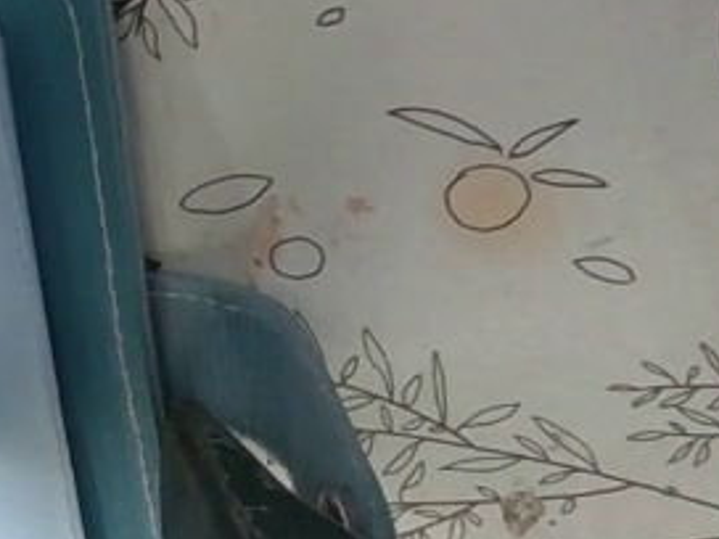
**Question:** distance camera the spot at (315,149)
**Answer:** ~130 millimetres

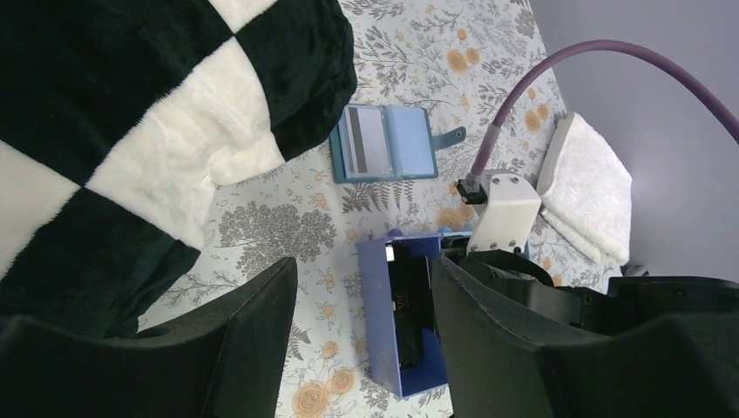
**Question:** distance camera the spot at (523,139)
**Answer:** ~643 millimetres

